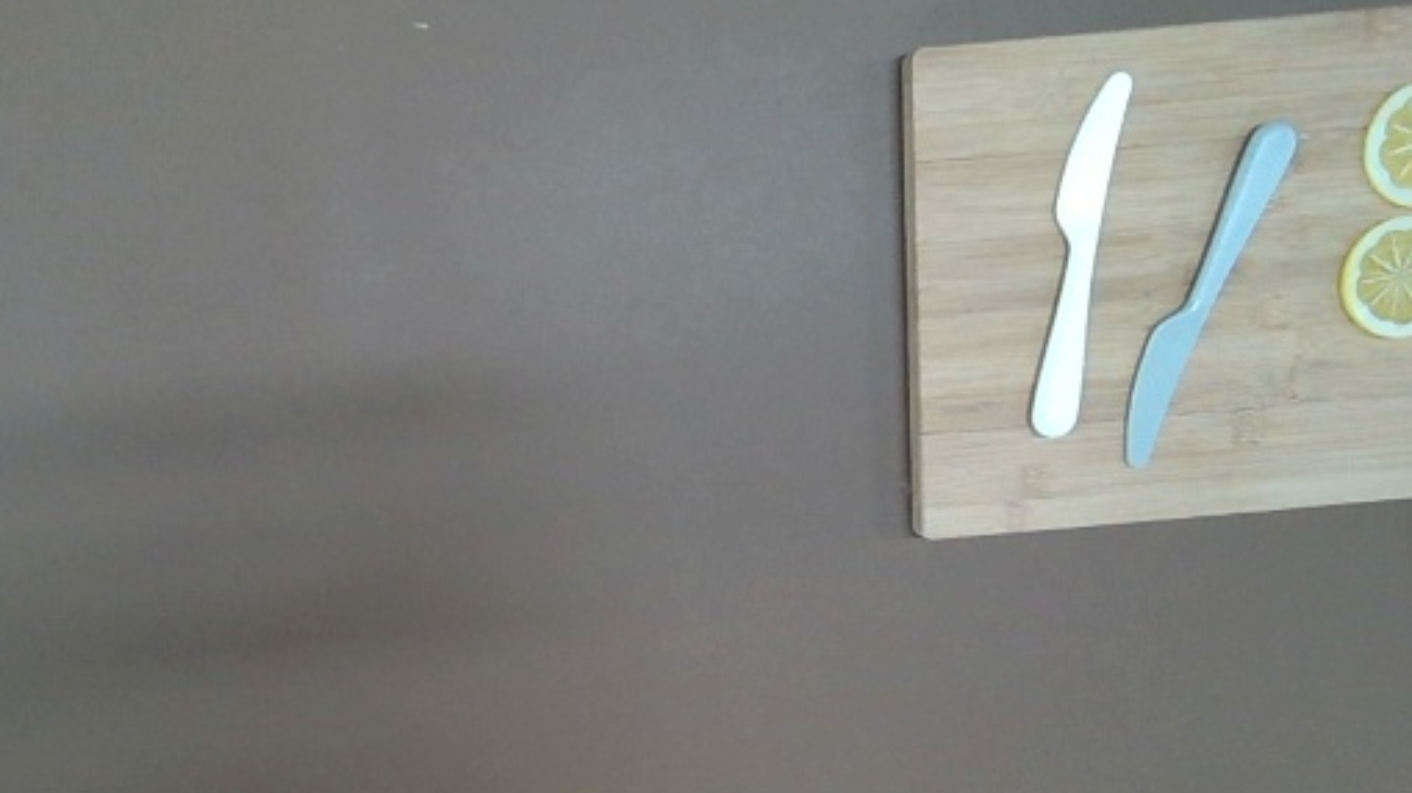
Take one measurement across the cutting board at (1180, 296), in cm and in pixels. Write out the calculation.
Actual span ≈ 23.7 cm
Opposite edges: (1160, 29), (1198, 515)
Span in pixels = √((1198 − 1160)² + (515 − 29)²) = 487 px
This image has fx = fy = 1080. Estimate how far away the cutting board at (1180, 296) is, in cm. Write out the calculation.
Depth = focal length × actual span / span in pixels = 1080 × 23.7 / 487 = 52.6 cm
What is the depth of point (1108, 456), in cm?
53.6
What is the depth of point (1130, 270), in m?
0.517
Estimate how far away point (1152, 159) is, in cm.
50.7
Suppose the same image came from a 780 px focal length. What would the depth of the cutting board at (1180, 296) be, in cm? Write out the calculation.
Depth = focal length × actual span / span in pixels = 780 × 23.7 / 487 = 38.0 cm
